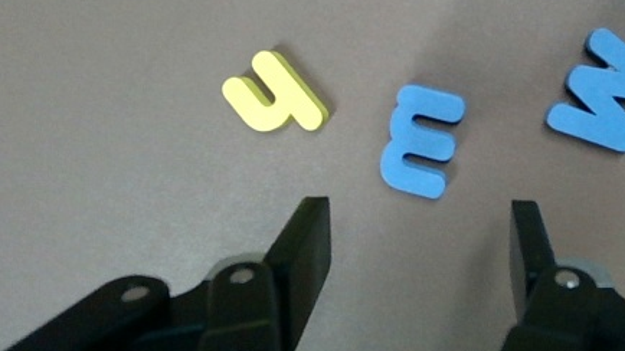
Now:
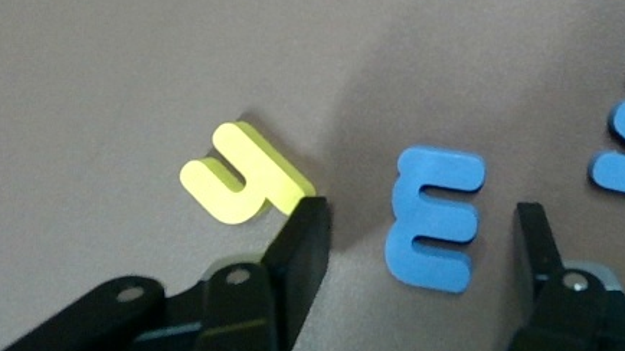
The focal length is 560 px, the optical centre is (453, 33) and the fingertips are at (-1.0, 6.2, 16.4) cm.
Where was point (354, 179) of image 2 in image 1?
[360, 104]
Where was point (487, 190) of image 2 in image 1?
[464, 124]
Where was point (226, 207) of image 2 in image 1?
[257, 117]
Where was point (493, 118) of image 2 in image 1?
[475, 69]
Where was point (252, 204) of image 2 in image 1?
[279, 118]
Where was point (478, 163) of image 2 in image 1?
[460, 102]
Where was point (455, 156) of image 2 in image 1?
[443, 94]
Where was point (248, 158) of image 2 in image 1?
[278, 81]
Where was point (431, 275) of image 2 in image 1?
[414, 184]
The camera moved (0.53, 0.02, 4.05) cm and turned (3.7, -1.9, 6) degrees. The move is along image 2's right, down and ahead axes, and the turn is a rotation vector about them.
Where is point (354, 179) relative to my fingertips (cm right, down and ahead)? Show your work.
Same point in image 1: (360, 104)
Lens distortion: small
With the camera's turn undone = (360, 104) rotated by (-3.7, 1.9, -6) degrees = (388, 149)
Shift in x = 388 − 354 = 34 px
Pixels from centre = 388 − 453 = -65 px
Depth = (focal length × move right − pixels from centre × move ahead) / shift = (560 × 0.53 − (-65) × 4.05) / 34 = (296.8 − (-263.25)) / 34 = 560.05 / 34 = 16.5 cm
Right of the camera = (x − centre x) × depth / focal length = (354 − 453) × 16.5 / 560 = -2.9 cm
Down from the camera = (y − centre y) × depth / focal length = (179 − 33) × 16.5 / 560 = 4.3 cm
From the fingertips = (right, down, depth) − fingertips = (-2.9, 4.3, 16.5) − (-1.0, 6.2, 16.4) = (-1.9, -1.9, 0.1) cm
Between the fingers? no
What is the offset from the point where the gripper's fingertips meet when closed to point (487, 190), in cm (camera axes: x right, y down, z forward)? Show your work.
Same point in image 1: (464, 124)
Lens distortion: small
With the camera's turn undone = (464, 124) rotated by (-3.7, 1.9, -6) degrees = (494, 159)
Shift in y = 159 − 190 = -31 px
Pixels from centre = 159 − 33 = 126 px
Depth = (focal length × move down − pixels from centre × move ahead) / shift = (560 × 0.02 − 126 × 4.05) / (-31) = (11.2 − 510.3) / (-31) = -499.1 / (-31) = 16.1 cm
Right of the camera = (x − centre x) × depth / focal length = (487 − 453) × 16.1 / 560 = 1.0 cm
Down from the camera = (y − centre y) × depth / focal length = (190 − 33) × 16.1 / 560 = 4.5 cm
From the fingertips = (right, down, depth) − fingertips = (1.0, 4.5, 16.1) − (-1.0, 6.2, 16.4) = (2.0, -1.7, -0.3) cm
Between the fingers? maybe
